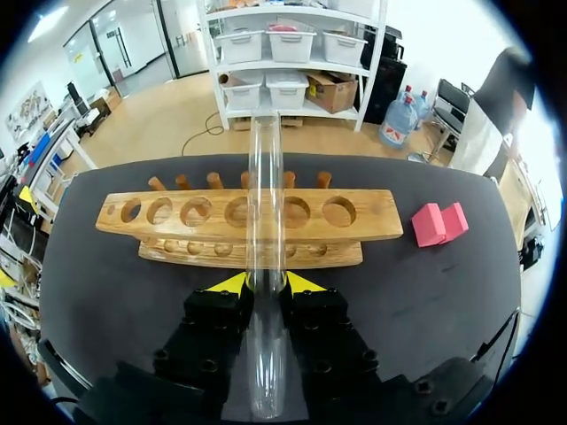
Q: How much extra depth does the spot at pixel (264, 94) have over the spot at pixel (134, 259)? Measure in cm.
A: About 112.6 centimetres further away.
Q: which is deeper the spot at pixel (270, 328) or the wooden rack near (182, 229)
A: The wooden rack near (182, 229) sits farther back.
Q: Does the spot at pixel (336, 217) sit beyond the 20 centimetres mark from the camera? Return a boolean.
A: False
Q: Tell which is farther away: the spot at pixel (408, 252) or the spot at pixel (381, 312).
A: The spot at pixel (408, 252) is more distant.
